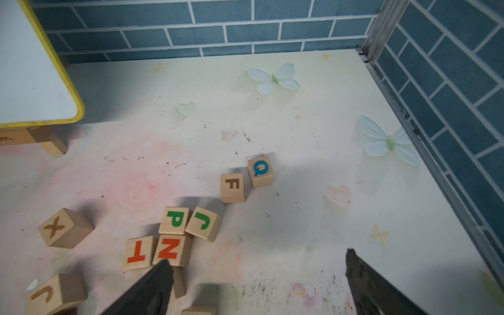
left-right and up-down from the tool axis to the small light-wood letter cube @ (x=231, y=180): left 0.030m, down 0.037m
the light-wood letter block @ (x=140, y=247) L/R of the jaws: left
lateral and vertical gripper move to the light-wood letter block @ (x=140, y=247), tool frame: left 0.126m, down 0.078m
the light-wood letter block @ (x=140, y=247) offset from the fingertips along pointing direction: 0.072m
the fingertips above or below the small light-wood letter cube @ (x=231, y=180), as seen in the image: below
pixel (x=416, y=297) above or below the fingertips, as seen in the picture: below
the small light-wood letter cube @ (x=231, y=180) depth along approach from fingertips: 0.136m
